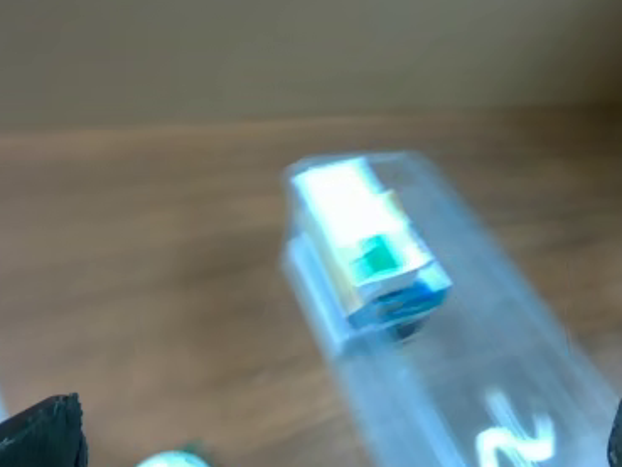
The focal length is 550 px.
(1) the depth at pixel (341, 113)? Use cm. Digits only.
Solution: 70.9
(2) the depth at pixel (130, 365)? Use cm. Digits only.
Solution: 39.9
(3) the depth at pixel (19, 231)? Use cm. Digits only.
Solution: 46.7
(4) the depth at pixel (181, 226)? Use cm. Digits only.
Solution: 50.7
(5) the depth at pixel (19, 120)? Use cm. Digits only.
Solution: 55.8
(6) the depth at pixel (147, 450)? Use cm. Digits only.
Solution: 35.7
